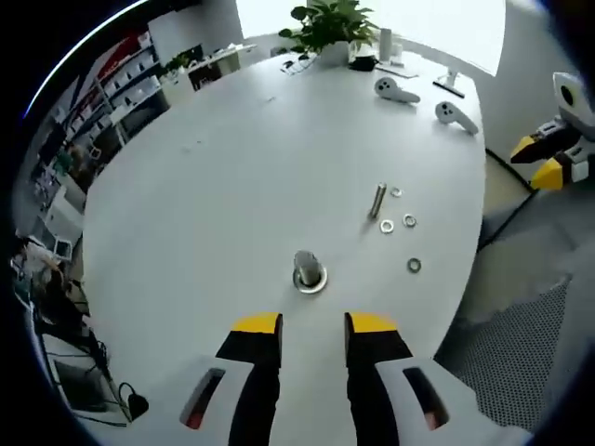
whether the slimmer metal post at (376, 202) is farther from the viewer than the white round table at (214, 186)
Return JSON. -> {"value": false}
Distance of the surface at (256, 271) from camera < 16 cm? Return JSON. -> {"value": false}
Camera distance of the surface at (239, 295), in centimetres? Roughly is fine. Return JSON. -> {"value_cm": 21}
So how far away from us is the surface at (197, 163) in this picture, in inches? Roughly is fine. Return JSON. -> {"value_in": 14}
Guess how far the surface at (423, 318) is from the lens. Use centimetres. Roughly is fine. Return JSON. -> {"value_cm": 18}
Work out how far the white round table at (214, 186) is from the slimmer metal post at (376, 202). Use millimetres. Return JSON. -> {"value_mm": 259}
